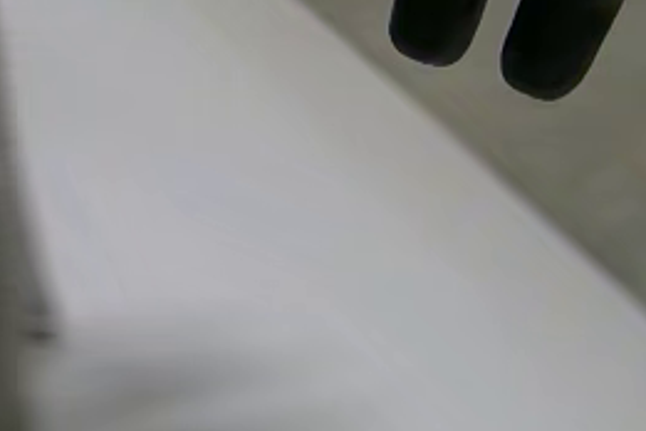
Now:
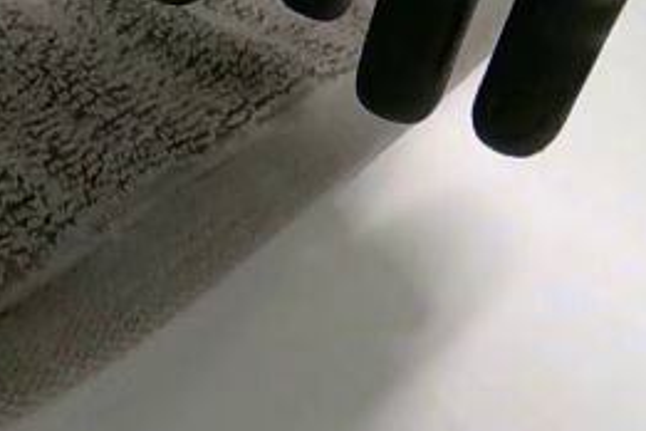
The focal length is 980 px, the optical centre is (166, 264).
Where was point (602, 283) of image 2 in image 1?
out of view
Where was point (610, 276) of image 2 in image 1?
out of view
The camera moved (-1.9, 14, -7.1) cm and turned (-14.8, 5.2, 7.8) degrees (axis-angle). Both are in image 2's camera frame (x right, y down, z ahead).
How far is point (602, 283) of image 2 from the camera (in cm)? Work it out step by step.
Match in image 1: out of view, so can't triangulate
Depth by eye ≈ 20.3 cm
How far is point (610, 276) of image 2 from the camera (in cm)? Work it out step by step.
Match in image 1: out of view, so can't triangulate
Depth by eye ≈ 20.6 cm
